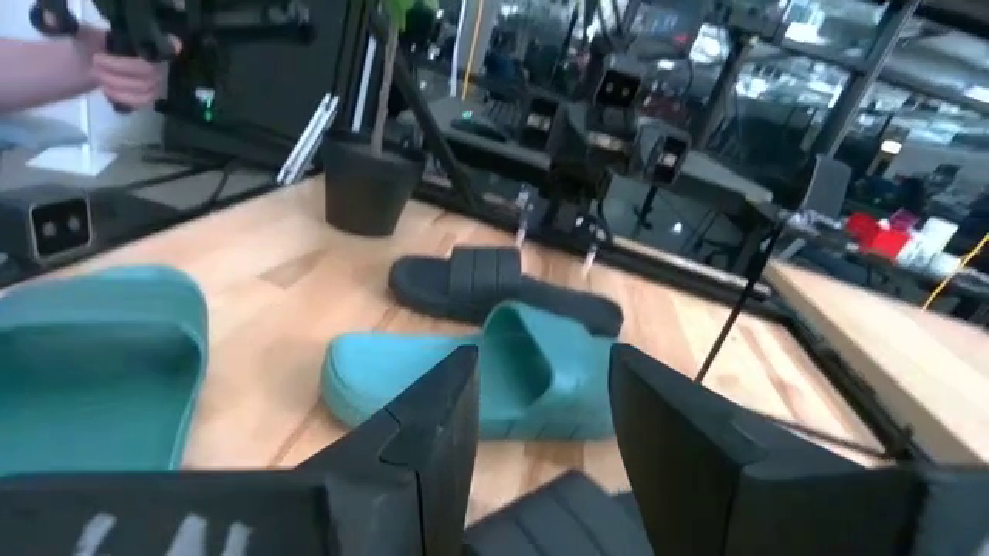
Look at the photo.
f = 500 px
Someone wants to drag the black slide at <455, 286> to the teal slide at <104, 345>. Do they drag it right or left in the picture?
left
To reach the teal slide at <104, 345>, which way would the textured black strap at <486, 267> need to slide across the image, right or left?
left
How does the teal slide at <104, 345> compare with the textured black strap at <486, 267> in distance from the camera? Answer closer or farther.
closer
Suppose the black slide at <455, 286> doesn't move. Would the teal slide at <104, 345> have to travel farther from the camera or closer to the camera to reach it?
farther
